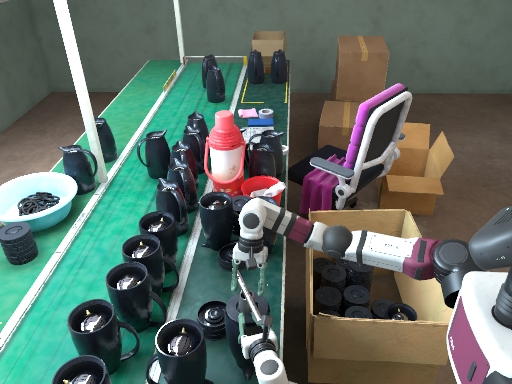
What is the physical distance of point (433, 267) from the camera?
1091mm

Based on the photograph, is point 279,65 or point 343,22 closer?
point 279,65

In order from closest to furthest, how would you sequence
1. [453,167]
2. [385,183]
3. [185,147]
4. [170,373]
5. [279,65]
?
[170,373], [185,147], [385,183], [279,65], [453,167]

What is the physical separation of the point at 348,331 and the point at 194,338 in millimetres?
688

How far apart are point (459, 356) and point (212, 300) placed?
35.00 inches

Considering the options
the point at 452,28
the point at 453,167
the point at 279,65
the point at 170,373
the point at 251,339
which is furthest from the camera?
the point at 452,28

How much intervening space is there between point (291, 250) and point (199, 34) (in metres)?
3.087

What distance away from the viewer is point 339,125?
354.3cm

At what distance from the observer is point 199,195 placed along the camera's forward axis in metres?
2.209

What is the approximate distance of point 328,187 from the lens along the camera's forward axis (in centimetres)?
269.1

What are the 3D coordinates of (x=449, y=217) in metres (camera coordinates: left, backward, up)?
(-1.369, -3.207, -0.180)

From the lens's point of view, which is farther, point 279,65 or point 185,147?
point 279,65

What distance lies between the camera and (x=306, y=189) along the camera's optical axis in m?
2.803

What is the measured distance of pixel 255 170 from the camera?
2.145 meters

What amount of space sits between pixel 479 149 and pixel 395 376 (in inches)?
111.79

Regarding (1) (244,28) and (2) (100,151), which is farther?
(1) (244,28)

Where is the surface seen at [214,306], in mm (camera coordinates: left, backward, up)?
(141, -1544, -390)

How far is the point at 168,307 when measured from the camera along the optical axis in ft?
5.275

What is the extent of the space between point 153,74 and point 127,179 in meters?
1.679

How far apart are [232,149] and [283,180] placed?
409 millimetres

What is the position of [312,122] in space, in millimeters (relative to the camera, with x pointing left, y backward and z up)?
(-573, -4600, 705)

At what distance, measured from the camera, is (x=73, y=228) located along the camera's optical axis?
78.77 inches

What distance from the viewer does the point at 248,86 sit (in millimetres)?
3462
